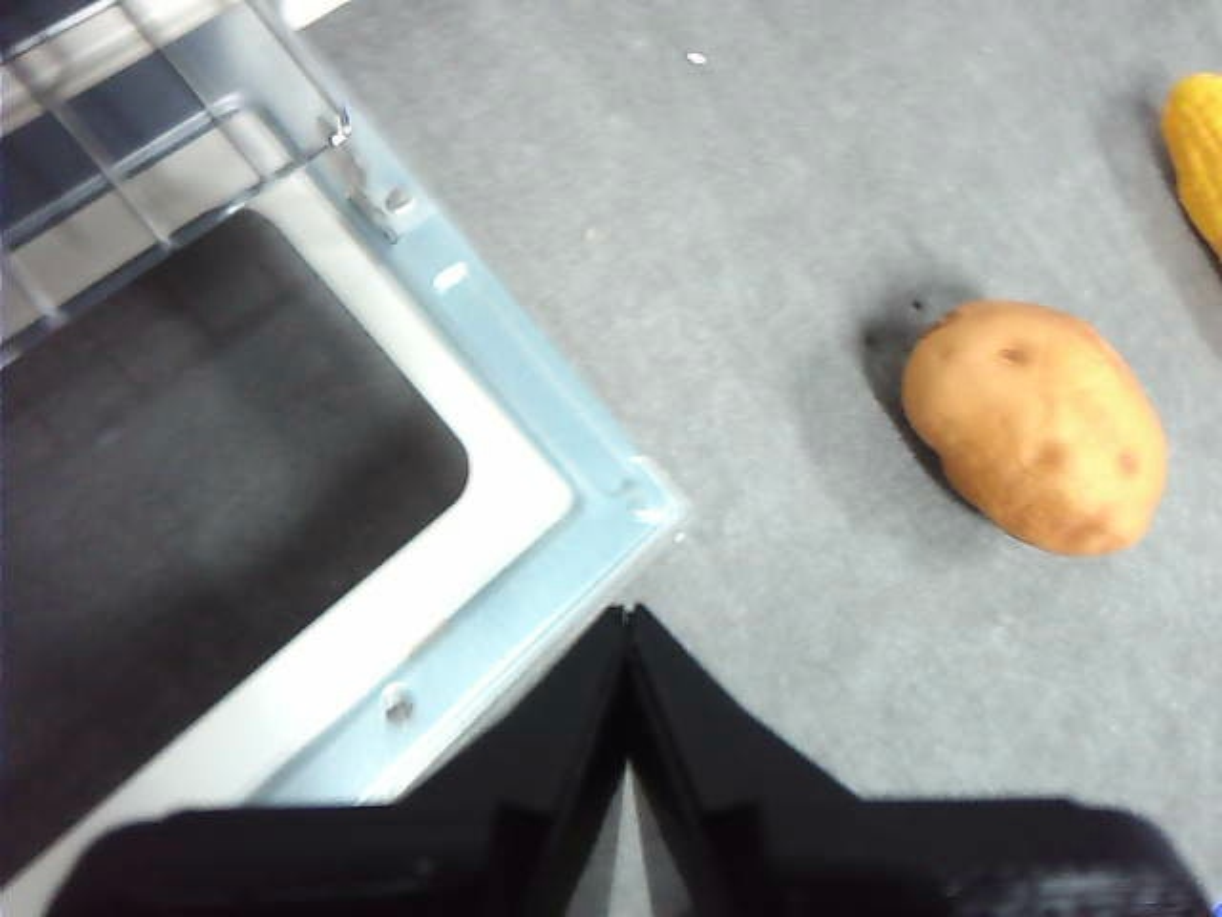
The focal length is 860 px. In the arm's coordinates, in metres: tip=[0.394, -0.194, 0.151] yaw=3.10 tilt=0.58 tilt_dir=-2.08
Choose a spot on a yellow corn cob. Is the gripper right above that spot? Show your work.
Yellow corn cob: pixel (1194, 104)
Going straight down, the gripper lands at: (523, 635)
Gap right in the image: about 0.267 m
Gap up in the image: about 0.199 m
Image right, in the arm's axes = (cos(yaw), sin(yaw)) = (cos(3.10), sin(3.10)) = (-0.999, 0.042)
Image up, in the arm's axes = (-sin(yaw), cos(yaw)) = (-0.042, -0.999)
Move = gap right * image right + gap up * image up = 0.267 * (-0.999, 0.042) + 0.199 * (-0.042, -0.999) = (-0.275, -0.188) m
New position = tip + move = (0.394, -0.194) + (-0.275, -0.188) = (0.119, -0.382) m
Length of the move = sqrt((-0.275)^2 + (-0.188)^2) = 0.333 m
Lined up (within 0.02 m)? 0.333 >= 0.02, so no
